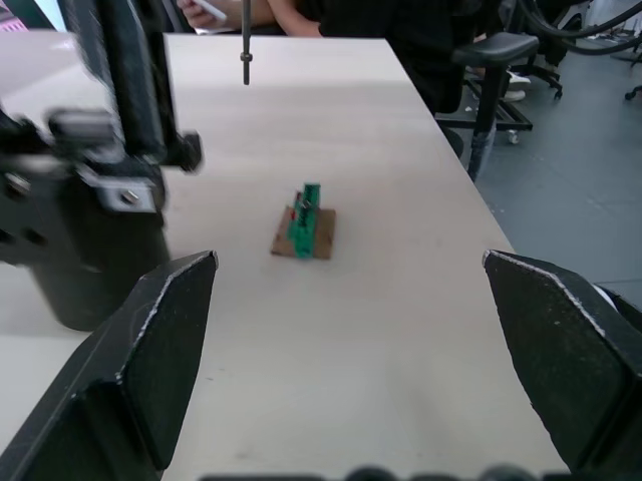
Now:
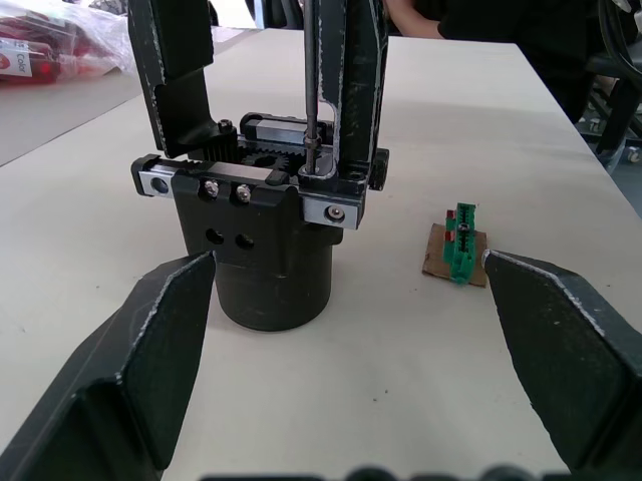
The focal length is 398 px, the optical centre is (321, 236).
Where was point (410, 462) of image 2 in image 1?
[236, 431]
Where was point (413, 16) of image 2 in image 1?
[296, 18]
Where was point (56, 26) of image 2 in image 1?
out of view
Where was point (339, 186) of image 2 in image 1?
[132, 170]
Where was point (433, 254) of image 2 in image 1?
[283, 234]
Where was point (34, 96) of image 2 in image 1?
out of view
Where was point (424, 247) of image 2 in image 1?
[276, 229]
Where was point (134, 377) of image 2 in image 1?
on the gripper
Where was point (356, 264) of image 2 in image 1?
hidden
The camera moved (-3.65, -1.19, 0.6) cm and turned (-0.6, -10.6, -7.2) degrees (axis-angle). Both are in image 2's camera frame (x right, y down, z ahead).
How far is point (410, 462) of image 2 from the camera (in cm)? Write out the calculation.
Same point in image 1: (236, 431)
Lens distortion: small
Without the rotation = (236, 431) rotated by (0.6, 10.6, 7.2) degrees = (288, 413)
Parallax in x = 288 − 410 = -122 px
Pixels from centre = 288 − 321 = -33 px
Depth = (focal length × move right − pixels from centre × move ahead) / parallax = (398 × (-3.65) − (-33) × 0.6) / (-122) = (-1452.7 − (-19.8)) / (-122) = -1432.9 / (-122) = 11.7 cm
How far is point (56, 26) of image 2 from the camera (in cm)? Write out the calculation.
Same point in image 1: out of view, so can't triangulate
Estimated depth ≈ 40.1 cm
